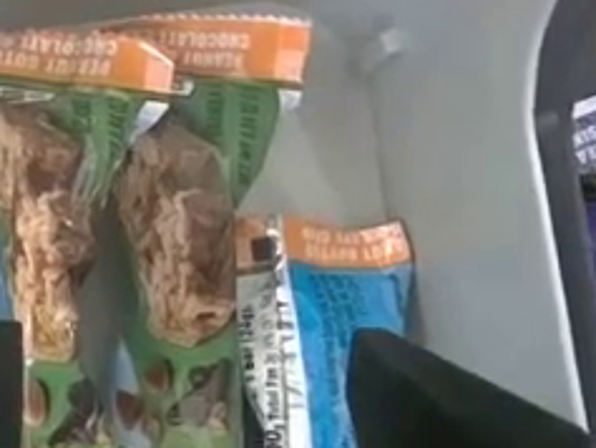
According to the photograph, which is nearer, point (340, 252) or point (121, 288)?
point (121, 288)

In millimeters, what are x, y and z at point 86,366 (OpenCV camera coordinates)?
(-35, 24, 134)

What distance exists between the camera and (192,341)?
150 millimetres

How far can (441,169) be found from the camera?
0.17 meters

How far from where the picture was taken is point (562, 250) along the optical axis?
0.14 meters

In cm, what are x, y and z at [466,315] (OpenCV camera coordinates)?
(3.0, 1.7, 16.3)

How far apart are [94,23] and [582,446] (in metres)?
0.13

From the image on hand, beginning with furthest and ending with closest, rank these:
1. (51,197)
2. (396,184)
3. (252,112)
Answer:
(396,184) > (252,112) > (51,197)

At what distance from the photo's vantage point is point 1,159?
0.13 metres

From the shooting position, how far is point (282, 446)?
15.7 cm

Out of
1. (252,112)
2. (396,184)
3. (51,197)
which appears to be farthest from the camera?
(396,184)

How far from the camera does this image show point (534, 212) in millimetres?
139

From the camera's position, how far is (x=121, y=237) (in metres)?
0.15

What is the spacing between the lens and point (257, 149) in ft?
0.53

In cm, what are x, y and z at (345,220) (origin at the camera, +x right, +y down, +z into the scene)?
(0.9, -0.1, 18.6)

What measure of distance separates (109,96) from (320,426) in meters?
0.07

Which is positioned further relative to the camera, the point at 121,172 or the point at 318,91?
the point at 318,91

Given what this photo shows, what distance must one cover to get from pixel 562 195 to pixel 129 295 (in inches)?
2.91

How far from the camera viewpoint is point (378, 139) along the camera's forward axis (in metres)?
0.19

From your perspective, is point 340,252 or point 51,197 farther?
point 340,252

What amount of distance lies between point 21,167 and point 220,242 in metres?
0.04
